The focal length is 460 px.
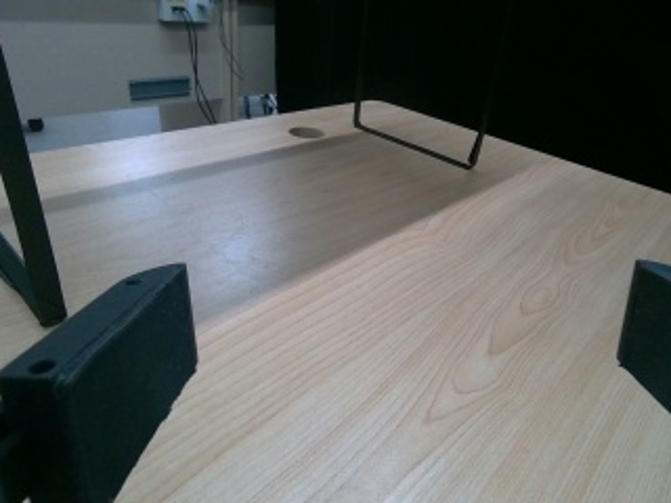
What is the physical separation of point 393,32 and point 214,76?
2.767 feet

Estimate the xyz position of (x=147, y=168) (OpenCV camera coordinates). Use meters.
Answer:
(-0.221, -0.098, 0.549)

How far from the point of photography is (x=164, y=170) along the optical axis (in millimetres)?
550

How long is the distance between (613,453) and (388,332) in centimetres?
15.4

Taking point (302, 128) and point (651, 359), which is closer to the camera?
point (651, 359)

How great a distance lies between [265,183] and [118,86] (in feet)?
4.380

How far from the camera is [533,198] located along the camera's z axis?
0.587m

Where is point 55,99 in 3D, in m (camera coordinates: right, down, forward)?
(-0.894, -0.487, 1.499)

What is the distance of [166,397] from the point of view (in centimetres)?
8.3

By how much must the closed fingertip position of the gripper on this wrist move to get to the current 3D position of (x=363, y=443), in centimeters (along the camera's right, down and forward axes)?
(0.0, 9.7, 13.4)

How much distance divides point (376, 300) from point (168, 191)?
0.275 m

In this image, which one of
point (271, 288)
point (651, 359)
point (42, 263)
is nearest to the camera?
point (651, 359)

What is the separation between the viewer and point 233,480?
0.224m

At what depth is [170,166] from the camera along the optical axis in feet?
1.839

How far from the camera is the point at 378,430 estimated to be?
25.5 cm

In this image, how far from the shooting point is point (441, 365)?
0.304 metres

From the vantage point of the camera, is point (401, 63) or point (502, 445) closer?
point (502, 445)

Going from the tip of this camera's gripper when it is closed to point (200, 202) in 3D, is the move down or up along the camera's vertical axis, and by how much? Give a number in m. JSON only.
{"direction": "up", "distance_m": 0.059}

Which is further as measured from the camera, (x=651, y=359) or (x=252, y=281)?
(x=252, y=281)

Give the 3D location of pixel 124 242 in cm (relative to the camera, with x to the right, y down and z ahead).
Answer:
(-18.3, -0.8, 40.5)

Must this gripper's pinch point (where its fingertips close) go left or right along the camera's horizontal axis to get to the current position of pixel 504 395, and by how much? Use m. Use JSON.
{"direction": "right", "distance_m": 0.092}

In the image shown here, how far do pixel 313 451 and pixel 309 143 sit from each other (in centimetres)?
52.9

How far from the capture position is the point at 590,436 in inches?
10.24

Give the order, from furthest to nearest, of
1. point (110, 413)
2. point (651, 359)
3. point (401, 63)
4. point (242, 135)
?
1. point (401, 63)
2. point (242, 135)
3. point (651, 359)
4. point (110, 413)

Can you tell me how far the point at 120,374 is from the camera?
0.069 m

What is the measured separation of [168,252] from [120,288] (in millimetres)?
331

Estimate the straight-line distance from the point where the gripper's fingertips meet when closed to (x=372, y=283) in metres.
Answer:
0.270
